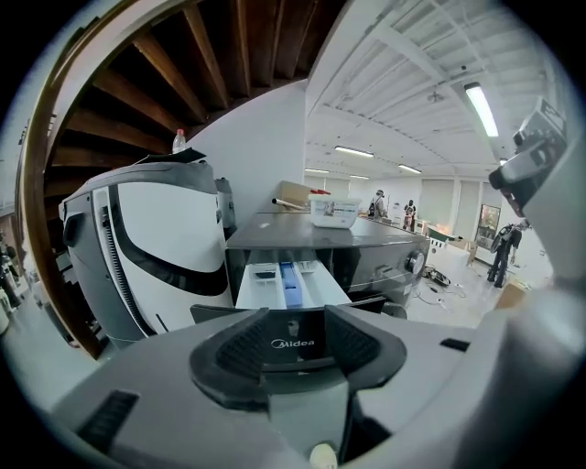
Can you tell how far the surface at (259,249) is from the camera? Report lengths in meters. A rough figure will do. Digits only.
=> 0.25
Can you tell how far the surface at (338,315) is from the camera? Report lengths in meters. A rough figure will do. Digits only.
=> 0.08
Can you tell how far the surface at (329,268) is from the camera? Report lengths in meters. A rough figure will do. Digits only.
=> 0.27
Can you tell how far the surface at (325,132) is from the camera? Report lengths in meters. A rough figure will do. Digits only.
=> 2.76
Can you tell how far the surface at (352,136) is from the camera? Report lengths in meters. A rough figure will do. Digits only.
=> 2.76
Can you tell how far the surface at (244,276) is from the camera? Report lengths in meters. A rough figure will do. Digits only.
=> 0.24
